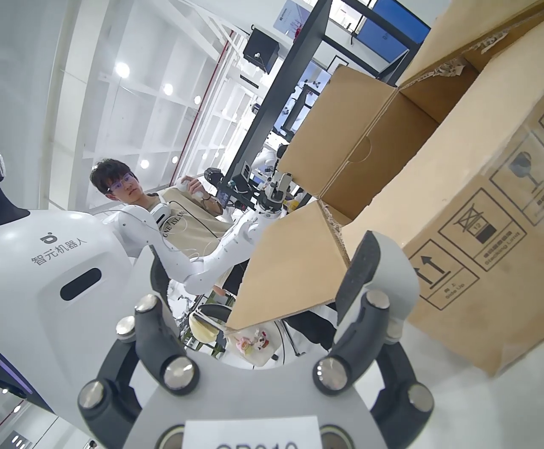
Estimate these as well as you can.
[INFO] depth excess of the spot at pixel column 332, row 163 over the spot at pixel column 396, row 217: 227 mm
[INFO] the spot at pixel column 442, row 323 camera depth: 146 mm
[INFO] depth offset the spot at pixel column 107, row 248 relative to the spot at pixel column 440, row 297: 228 mm
